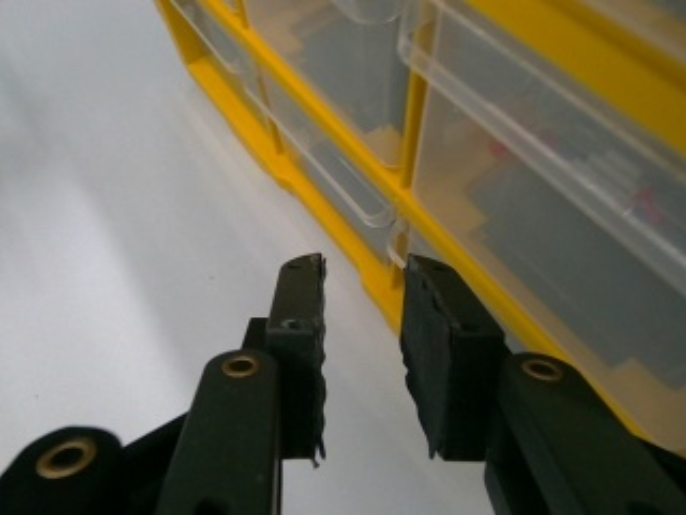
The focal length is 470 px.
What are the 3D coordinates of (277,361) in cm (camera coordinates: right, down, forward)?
(-1.1, 1.7, 7.6)

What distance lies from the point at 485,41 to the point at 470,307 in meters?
0.06

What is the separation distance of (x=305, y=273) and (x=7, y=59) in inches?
19.08

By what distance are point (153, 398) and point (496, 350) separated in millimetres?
244

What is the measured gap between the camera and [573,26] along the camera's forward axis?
81 millimetres

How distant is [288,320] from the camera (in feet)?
0.26

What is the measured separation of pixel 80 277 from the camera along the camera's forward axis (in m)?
0.31

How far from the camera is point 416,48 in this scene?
0.12 meters

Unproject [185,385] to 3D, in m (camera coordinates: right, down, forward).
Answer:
(-0.093, 0.075, 0.269)

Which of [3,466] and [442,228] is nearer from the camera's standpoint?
[442,228]

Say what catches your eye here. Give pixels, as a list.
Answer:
- clear drawer lip [380,228]

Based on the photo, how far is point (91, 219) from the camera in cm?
32.8

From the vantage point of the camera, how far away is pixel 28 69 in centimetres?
41.0

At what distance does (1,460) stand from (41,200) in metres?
0.18

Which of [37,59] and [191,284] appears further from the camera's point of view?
[37,59]

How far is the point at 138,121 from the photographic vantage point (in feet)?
1.21

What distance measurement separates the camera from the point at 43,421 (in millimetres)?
265

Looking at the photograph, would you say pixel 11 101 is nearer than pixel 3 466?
No
